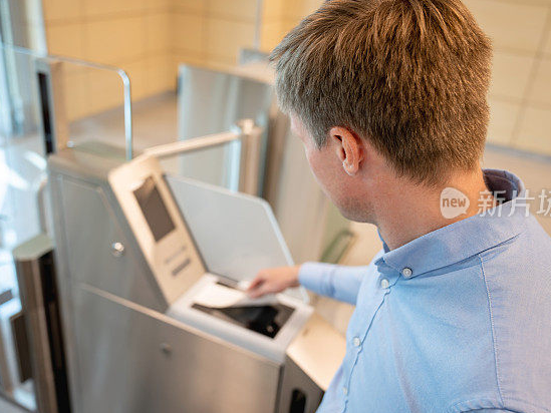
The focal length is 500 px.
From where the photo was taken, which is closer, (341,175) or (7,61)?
(341,175)

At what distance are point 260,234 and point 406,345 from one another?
606 mm

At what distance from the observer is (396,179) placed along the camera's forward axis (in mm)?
655

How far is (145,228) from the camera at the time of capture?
3.72 ft

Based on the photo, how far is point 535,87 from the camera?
4.15 metres

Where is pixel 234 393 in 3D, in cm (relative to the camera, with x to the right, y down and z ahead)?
(-10, 43, 115)

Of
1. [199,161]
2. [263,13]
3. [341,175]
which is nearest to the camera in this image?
[341,175]

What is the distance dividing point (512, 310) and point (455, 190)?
0.17 metres

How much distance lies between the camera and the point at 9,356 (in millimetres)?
2024

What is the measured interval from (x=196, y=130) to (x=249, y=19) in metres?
2.77

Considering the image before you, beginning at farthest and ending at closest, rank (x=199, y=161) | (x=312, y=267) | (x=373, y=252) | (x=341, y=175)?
(x=373, y=252), (x=199, y=161), (x=312, y=267), (x=341, y=175)

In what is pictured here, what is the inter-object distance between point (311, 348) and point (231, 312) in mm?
208

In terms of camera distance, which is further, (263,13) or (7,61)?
(263,13)

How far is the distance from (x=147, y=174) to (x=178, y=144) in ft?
0.47

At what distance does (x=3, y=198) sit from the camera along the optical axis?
2.39 metres

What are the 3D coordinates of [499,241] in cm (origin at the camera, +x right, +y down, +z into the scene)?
(28, 4, 64)

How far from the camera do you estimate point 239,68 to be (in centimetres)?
217

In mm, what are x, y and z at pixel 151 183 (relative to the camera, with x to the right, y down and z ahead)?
(-300, -54, 1187)

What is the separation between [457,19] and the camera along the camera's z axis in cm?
62

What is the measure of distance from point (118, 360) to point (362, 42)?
3.46ft

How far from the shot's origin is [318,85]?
65cm

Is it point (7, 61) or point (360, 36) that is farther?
point (7, 61)

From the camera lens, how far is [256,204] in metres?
1.19
